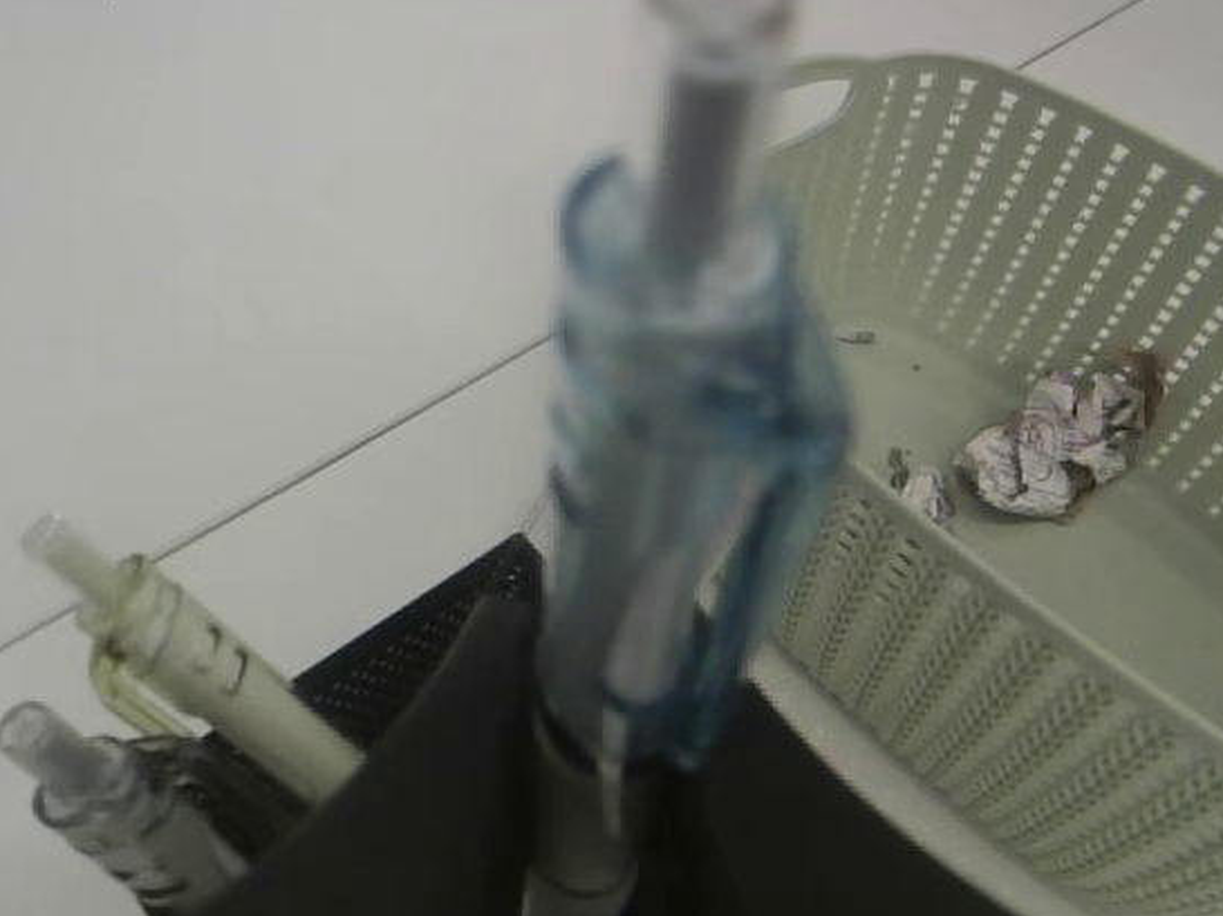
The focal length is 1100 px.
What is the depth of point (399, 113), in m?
0.425
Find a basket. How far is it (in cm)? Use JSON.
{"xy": [1076, 677], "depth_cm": 19.5}
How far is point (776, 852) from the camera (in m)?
0.073
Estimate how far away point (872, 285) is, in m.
0.365
